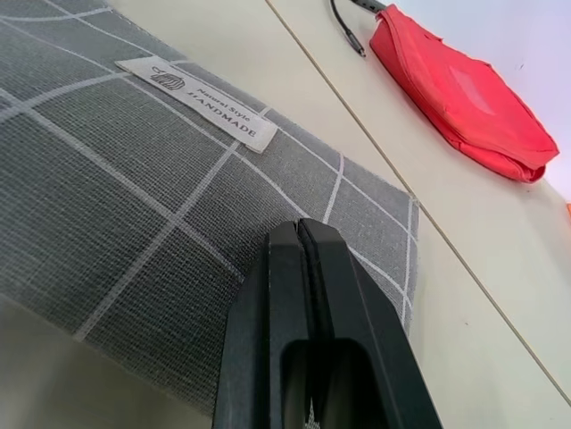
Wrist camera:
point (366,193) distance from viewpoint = 143 millimetres
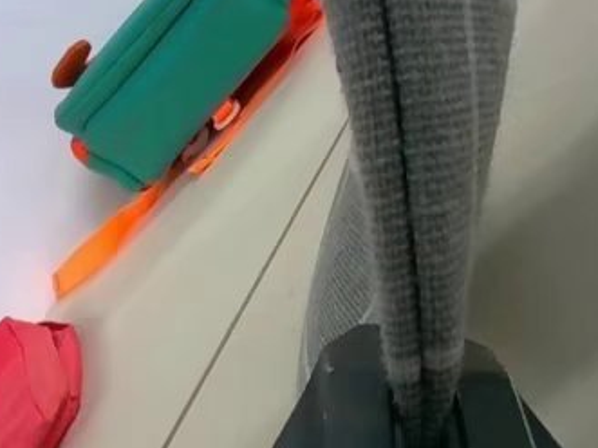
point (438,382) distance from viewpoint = 66 millimetres
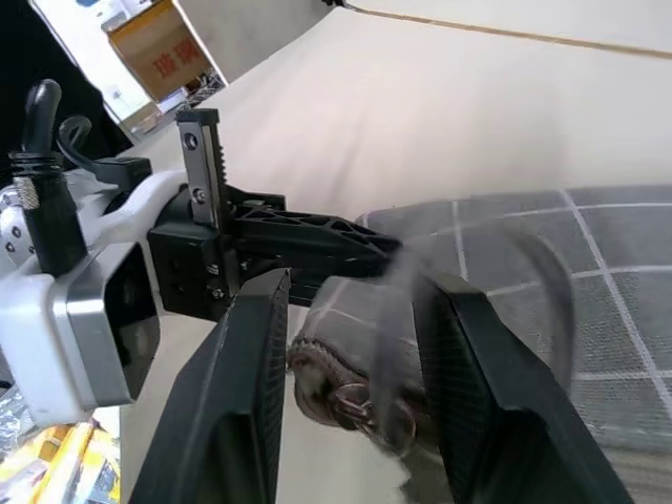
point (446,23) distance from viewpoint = 398 millimetres
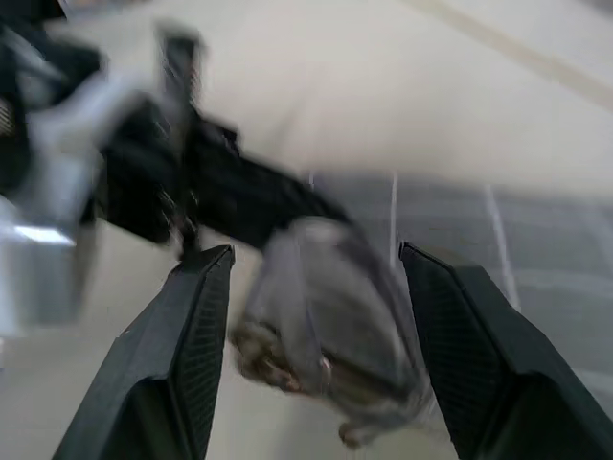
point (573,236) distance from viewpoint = 181 millimetres
